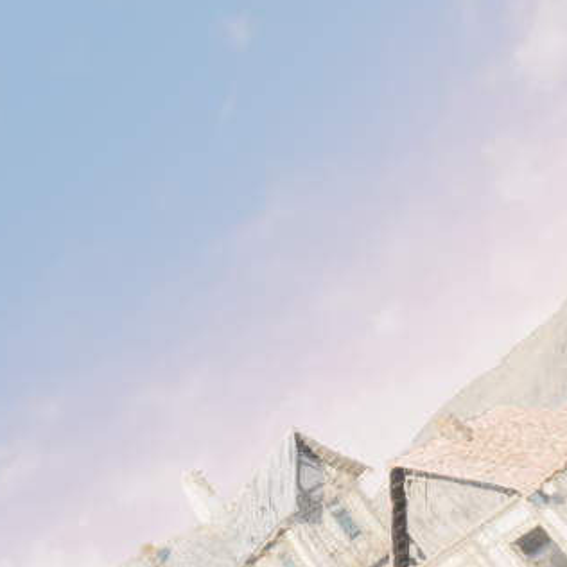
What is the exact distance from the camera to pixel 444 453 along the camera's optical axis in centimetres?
1674

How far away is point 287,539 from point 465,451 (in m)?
7.78

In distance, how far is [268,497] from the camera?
21.9 meters

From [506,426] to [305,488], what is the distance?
7902 mm

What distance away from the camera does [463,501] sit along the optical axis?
51.6 ft

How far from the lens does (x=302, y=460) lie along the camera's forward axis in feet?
74.3

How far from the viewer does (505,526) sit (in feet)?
49.4

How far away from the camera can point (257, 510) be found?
22.4 meters

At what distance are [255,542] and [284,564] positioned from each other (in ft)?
4.65

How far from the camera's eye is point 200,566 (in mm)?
22223

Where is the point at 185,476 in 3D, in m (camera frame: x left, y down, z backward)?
(4.58, 9.20, -26.01)

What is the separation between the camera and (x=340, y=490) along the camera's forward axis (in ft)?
73.0

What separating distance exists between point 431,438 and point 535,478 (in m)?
4.30

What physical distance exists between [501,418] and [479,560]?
5.83 meters

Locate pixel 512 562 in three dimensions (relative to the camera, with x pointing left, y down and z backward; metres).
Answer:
(-6.41, 7.84, -14.91)

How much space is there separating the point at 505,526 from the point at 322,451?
9.03m

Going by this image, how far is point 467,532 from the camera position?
51.4ft

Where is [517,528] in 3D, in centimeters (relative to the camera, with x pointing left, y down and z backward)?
(-643, 676, -1477)
